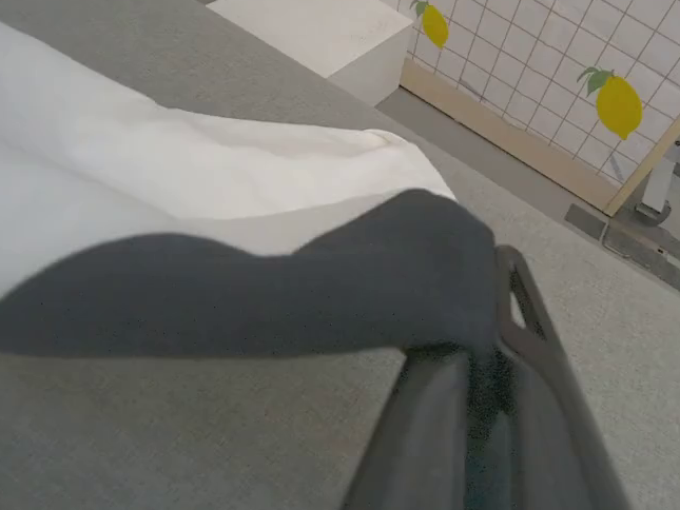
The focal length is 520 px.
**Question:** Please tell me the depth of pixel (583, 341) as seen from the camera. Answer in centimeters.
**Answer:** 30.7 cm.

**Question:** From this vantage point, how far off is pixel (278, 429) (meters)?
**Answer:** 0.263 m.

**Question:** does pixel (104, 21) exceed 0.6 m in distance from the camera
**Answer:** No.

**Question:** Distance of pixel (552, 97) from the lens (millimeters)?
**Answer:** 782 mm.

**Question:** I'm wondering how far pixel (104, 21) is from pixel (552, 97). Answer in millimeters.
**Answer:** 634 mm.

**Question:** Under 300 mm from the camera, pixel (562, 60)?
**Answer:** No.

